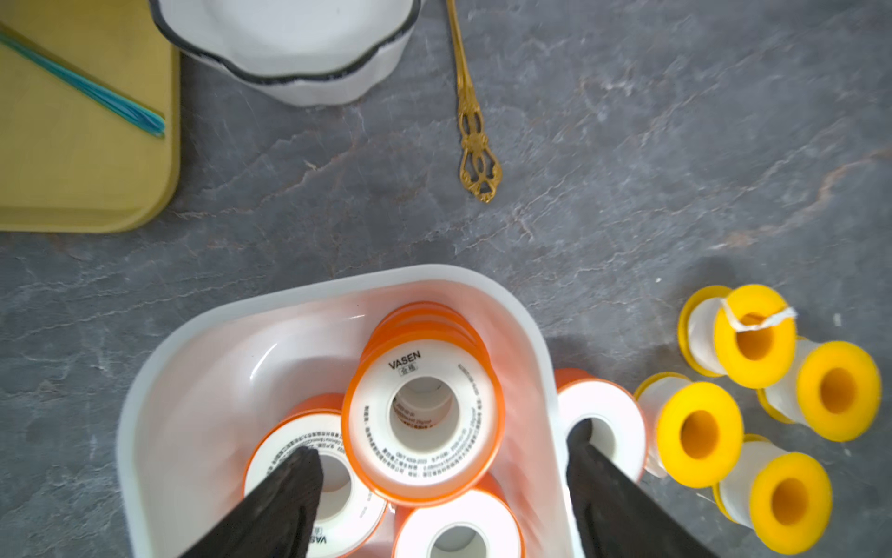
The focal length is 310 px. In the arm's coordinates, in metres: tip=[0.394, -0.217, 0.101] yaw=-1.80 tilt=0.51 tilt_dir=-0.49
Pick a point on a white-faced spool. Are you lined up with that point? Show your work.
White-faced spool: at (351, 508)
Spot straight below the gripper: (421, 374)
Gap right in the picture ≈ -0.037 m
Gap up in the picture ≈ -0.053 m
Picture right, in the arm's axes = (cos(yaw), sin(yaw)) = (cos(-1.80), sin(-1.80)) = (-0.227, -0.974)
Picture up, in the arm's axes = (-sin(yaw), cos(yaw)) = (0.974, -0.227)
Move = gap right × picture right + gap up × picture up = -0.037 × (-0.227, -0.974) + (-0.053) × (0.974, -0.227) = (-0.043, 0.048) m
Target = tip + move = (0.394, -0.217) + (-0.043, 0.048) = (0.351, -0.169) m
Length of the move = √((-0.043)² + 0.048²) = 0.064 m
Lined up (within 0.02 m)? 0.064 ≥ 0.02, so no
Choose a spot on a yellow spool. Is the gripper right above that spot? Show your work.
Yellow spool: at (692, 413)
Spot straight below the gripper: (421, 374)
Gap right in the picture ≈ 0.164 m
Gap up in the picture ≈ -0.023 m
Picture right, in the arm's axes = (cos(yaw), sin(yaw)) = (cos(-1.80), sin(-1.80)) = (-0.227, -0.974)
Picture up, in the arm's axes = (-sin(yaw), cos(yaw)) = (0.974, -0.227)
Move = gap right × picture right + gap up × picture up = 0.164 × (-0.227, -0.974) + (-0.023) × (0.974, -0.227) = (-0.060, -0.155) m
Target = tip + move = (0.394, -0.217) + (-0.060, -0.155) = (0.334, -0.372) m
Length of the move = √((-0.060)² + (-0.155)²) = 0.166 m
Lined up (within 0.02 m)? 0.166 ≥ 0.02, so no
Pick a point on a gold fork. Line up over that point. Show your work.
Gold fork: at (484, 165)
Spot straight below the gripper: (421, 374)
Gap right in the picture ≈ 0.038 m
Gap up in the picture ≈ 0.118 m
Picture right, in the arm's axes = (cos(yaw), sin(yaw)) = (cos(-1.80), sin(-1.80)) = (-0.227, -0.974)
Picture up, in the arm's axes = (-sin(yaw), cos(yaw)) = (0.974, -0.227)
Move = gap right × picture right + gap up × picture up = 0.038 × (-0.227, -0.974) + 0.118 × (0.974, -0.227) = (0.106, -0.064) m
Target = tip + move = (0.394, -0.217) + (0.106, -0.064) = (0.500, -0.281) m
Length of the move = √(0.106² + (-0.064)²) = 0.124 m
Lined up already (within 0.02 m)? 0.124 ≥ 0.02, so no
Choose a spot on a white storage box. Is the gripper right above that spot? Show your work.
White storage box: at (267, 351)
Spot straight below the gripper: (421, 374)
Gap right in the picture ≈ -0.084 m
Gap up in the picture ≈ 0.017 m
Picture right, in the arm's axes = (cos(yaw), sin(yaw)) = (cos(-1.80), sin(-1.80)) = (-0.227, -0.974)
Picture up, in the arm's axes = (-sin(yaw), cos(yaw)) = (0.974, -0.227)
Move = gap right × picture right + gap up × picture up = -0.084 × (-0.227, -0.974) + 0.017 × (0.974, -0.227) = (0.036, 0.078) m
Target = tip + move = (0.394, -0.217) + (0.036, 0.078) = (0.430, -0.139) m
Length of the move = √(0.036² + 0.078²) = 0.086 m
Lined up (within 0.02 m)? 0.086 ≥ 0.02, so no
